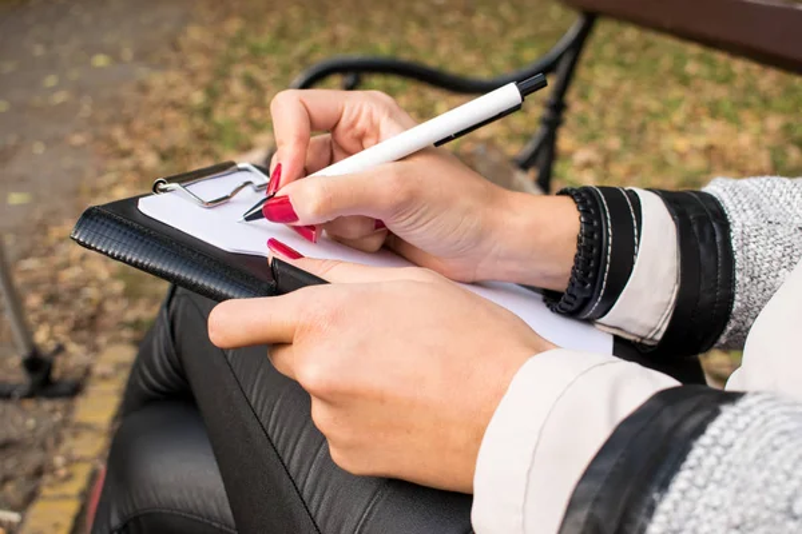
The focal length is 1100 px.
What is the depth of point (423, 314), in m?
0.419
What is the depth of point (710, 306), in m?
0.508
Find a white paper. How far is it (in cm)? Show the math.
Pixel: (328, 248)
Opposite edges: (139, 200), (608, 337)
Size in pixels = sqrt((608 - 139)^2 + (337 - 200)^2) = 489 px
True size: about 22.4 cm
Depth = focal length * true size / size in pixels = 1100 * 22.4 / 489 = 50.4 cm
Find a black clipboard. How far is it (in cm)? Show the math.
Pixel: (182, 250)
Opposite edges: (80, 218), (324, 282)
Size in pixels = sqrt((324 - 80)^2 + (282 - 218)^2) = 252 px
True size: about 10.3 cm
Depth = focal length * true size / size in pixels = 1100 * 10.3 / 252 = 45.0 cm
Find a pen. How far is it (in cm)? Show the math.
Pixel: (431, 132)
Opposite edges: (243, 215), (546, 82)
Size in pixels = sqrt((546 - 243)^2 + (215 - 82)^2) = 331 px
True size: about 15.4 cm
Depth = focal length * true size / size in pixels = 1100 * 15.4 / 331 = 51.2 cm
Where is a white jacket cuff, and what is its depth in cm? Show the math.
Pixel: (648, 278)
Opposite edges: (636, 341), (663, 202)
Size in pixels = sqrt((663 - 636)^2 + (341 - 202)^2) = 142 px
True size: about 6.6 cm
Depth = focal length * true size / size in pixels = 1100 * 6.6 / 142 = 51.1 cm
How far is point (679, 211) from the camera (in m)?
0.516
